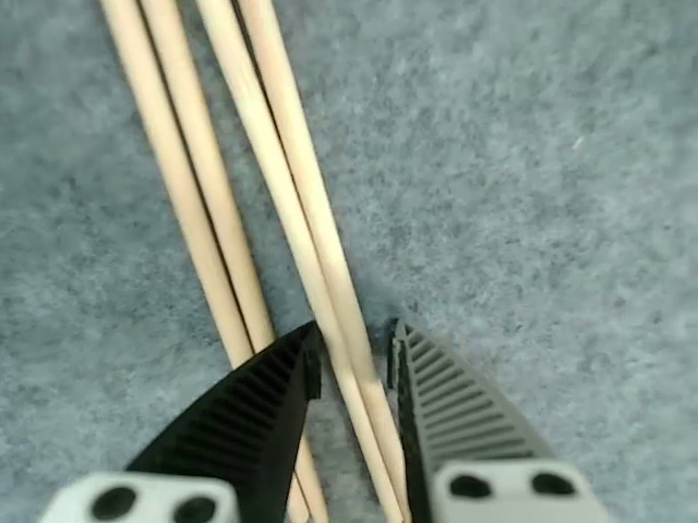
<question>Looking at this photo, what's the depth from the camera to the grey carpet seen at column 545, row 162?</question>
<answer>122 mm</answer>
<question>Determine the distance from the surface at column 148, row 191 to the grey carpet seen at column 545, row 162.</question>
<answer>98 mm</answer>
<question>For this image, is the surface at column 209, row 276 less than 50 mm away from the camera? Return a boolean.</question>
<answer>False</answer>
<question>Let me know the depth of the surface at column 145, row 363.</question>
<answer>143 mm</answer>
